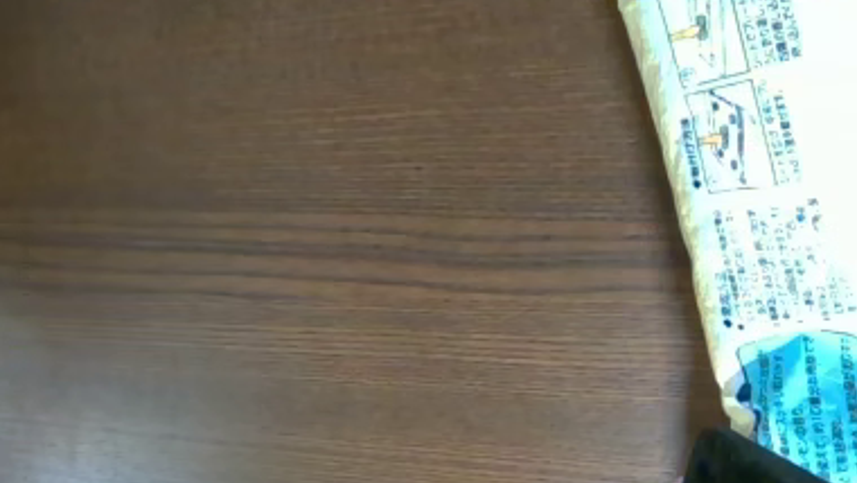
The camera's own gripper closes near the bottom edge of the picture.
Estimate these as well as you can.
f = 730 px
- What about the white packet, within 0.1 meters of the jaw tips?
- no
